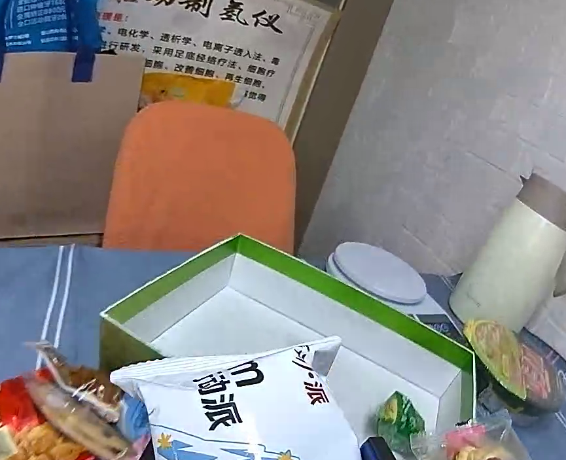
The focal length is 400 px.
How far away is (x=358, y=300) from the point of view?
1.317 ft

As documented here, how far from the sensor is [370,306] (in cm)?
39.7

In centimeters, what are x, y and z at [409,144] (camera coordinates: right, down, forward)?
(29.6, -21.6, 92.3)

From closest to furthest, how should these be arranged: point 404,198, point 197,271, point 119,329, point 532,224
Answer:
point 119,329
point 197,271
point 532,224
point 404,198

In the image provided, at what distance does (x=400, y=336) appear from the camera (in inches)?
15.38

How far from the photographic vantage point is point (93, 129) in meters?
0.713

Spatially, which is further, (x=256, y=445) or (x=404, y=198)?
(x=404, y=198)

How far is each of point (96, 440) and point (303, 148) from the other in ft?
3.523

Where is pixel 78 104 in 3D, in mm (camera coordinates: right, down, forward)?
(-376, -263, 680)

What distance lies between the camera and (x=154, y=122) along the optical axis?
687mm

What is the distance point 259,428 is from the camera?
94mm

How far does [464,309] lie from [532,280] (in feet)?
0.384

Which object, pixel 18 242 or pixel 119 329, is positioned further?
pixel 18 242

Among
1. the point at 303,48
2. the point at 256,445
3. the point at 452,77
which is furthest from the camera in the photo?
the point at 303,48

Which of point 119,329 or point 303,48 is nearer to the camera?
point 119,329

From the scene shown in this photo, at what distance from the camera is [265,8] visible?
3.048ft

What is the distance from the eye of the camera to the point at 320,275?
1.352ft

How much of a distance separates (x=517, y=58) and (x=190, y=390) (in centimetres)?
84.0

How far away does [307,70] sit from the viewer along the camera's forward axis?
1066mm

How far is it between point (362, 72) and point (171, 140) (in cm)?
64.5

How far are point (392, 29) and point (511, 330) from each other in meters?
0.868

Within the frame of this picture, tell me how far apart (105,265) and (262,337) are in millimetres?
198

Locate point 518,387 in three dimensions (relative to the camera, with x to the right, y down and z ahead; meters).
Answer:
(0.263, 0.156, 0.366)
